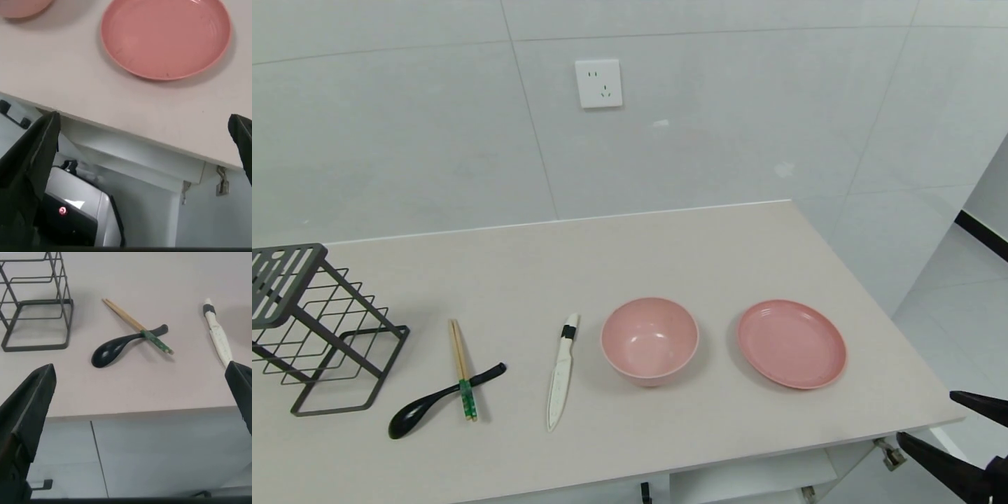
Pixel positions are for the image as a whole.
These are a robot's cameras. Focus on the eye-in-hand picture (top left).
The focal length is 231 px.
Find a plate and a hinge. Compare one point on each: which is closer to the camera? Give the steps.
Plate: at (167, 36), depth ~ 33.9 cm
Hinge: at (222, 183), depth ~ 39.7 cm
Depths: 33.9 < 39.7
Closer: plate
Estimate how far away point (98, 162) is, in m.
1.01
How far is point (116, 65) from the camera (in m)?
0.32
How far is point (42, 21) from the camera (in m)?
0.36
